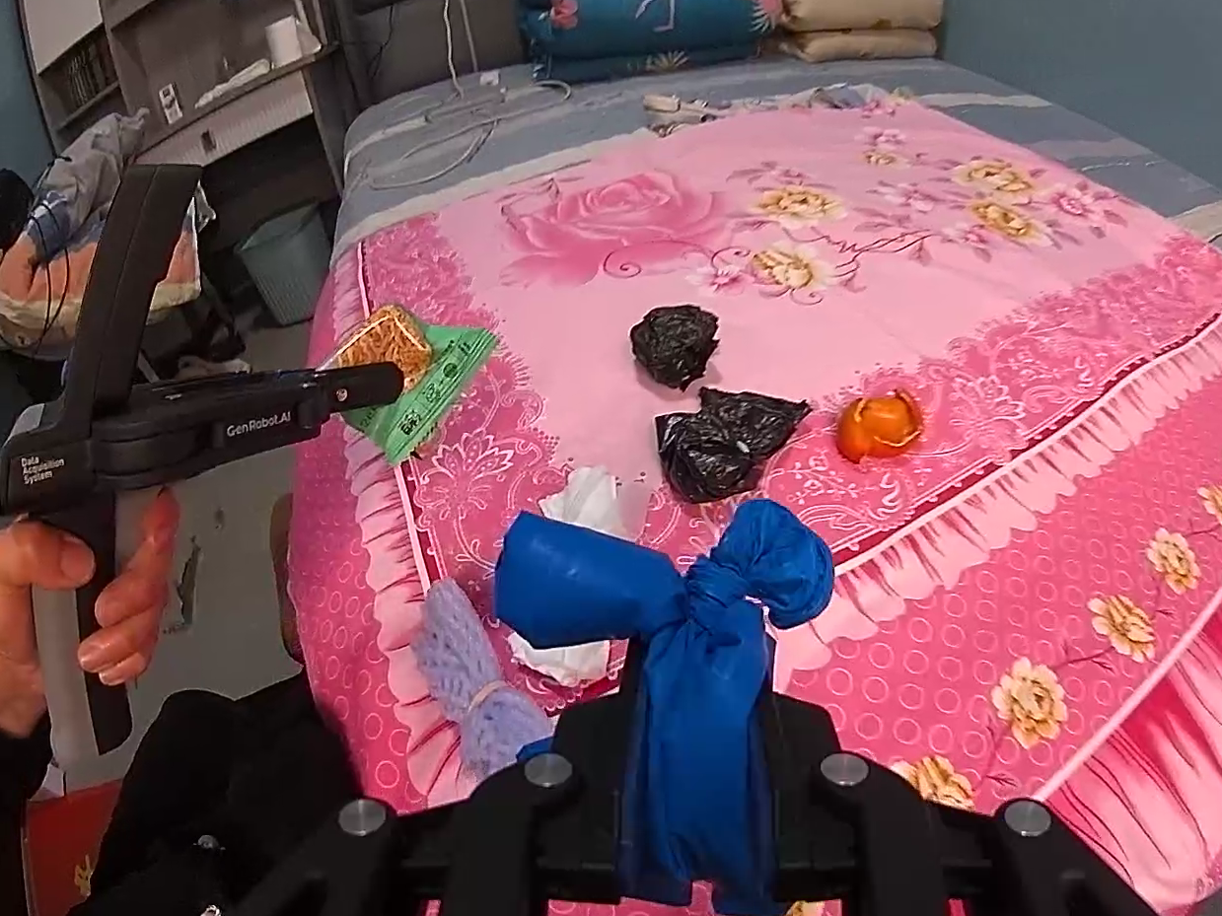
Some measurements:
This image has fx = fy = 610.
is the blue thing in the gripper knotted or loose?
It's tied in a knot.

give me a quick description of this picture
A gripper holds a knotted blue bag over a bed with a pink floral cover and small bits of litter on it, while a hand on the left holds another black device.

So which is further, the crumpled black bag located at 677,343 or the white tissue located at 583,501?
The crumpled black bag.

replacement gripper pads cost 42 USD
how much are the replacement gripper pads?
They cost 42 USD.

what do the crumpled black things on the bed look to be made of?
Thin plastic

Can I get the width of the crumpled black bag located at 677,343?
6.3 centimetres.

